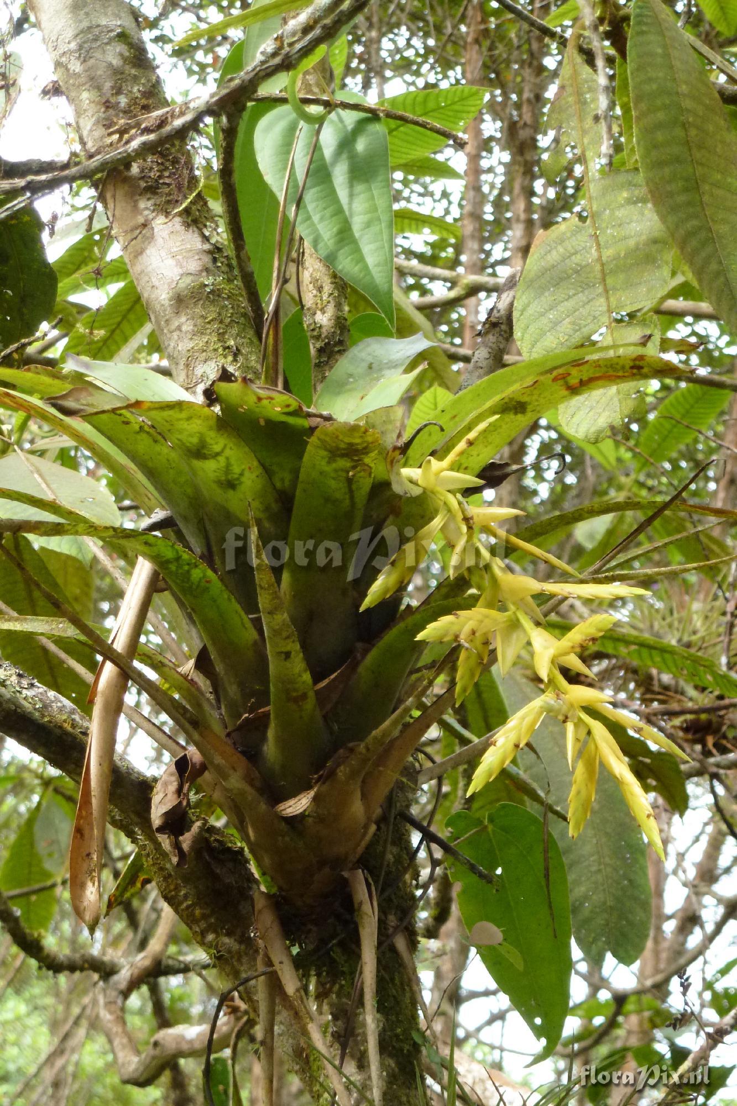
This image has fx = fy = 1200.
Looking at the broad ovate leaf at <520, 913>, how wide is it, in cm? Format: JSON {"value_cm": 8.0}
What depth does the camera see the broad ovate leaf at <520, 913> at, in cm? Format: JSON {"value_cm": 92.6}
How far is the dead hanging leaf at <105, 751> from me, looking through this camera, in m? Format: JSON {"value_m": 0.714}
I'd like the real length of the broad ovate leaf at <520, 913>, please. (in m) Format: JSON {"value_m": 0.191}
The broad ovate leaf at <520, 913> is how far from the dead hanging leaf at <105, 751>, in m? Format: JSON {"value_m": 0.382}
